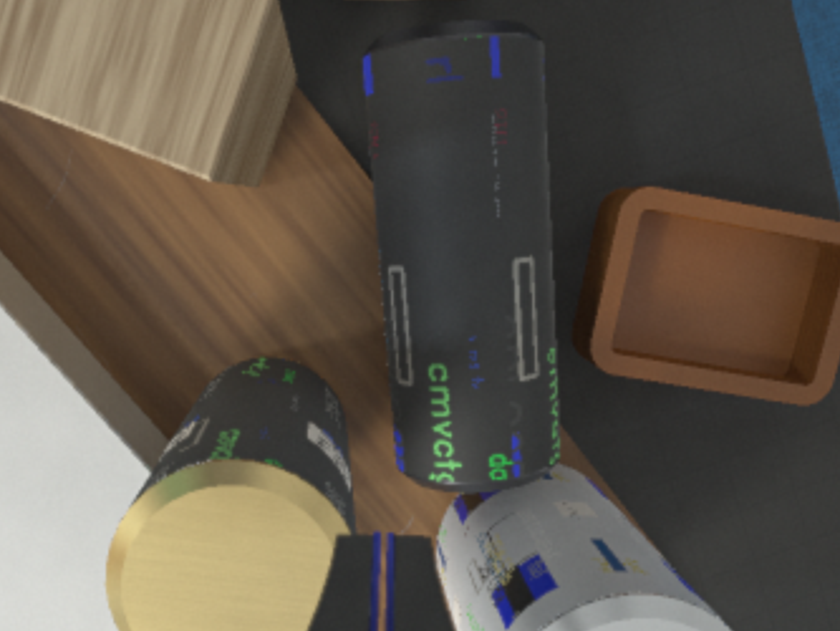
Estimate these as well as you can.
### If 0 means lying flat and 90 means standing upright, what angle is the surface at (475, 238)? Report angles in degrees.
approx. 1°

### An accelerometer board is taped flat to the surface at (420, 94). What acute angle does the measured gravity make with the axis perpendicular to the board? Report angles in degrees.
approx. 29°

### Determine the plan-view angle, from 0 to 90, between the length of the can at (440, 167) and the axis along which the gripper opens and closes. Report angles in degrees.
approx. 84°

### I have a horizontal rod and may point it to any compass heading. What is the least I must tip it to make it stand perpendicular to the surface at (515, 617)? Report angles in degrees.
approx. 0°

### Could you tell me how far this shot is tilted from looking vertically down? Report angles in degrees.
approx. 9°

